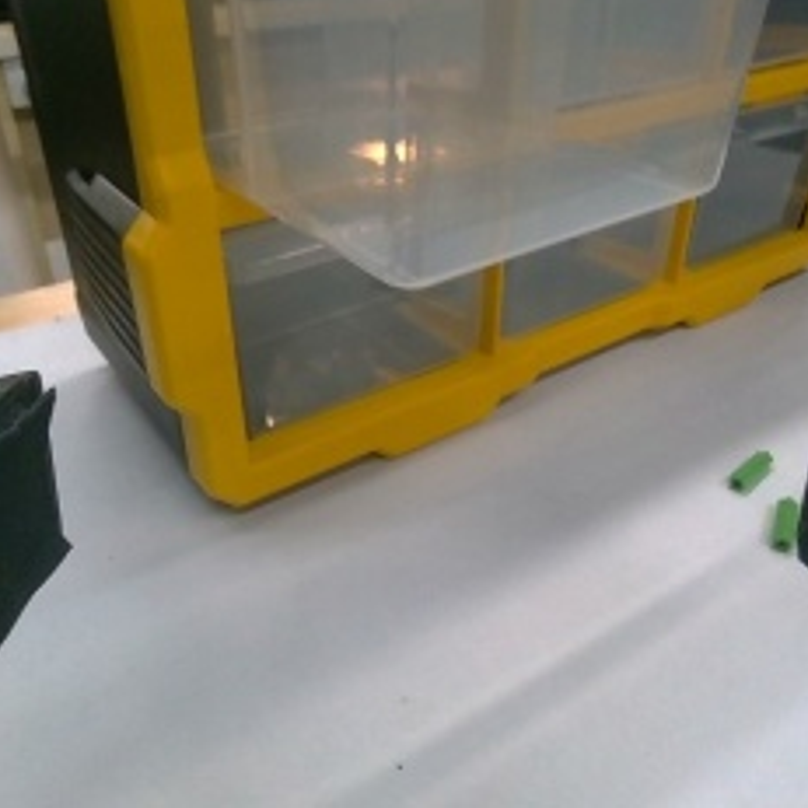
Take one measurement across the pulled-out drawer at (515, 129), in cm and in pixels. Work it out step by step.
Real span ≈ 14.3 cm
Edges: (208, 129), (729, 129)
Span in the image = 729 - 208 = 521 px
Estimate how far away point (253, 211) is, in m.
0.229
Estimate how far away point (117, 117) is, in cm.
21.9
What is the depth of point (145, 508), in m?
0.291
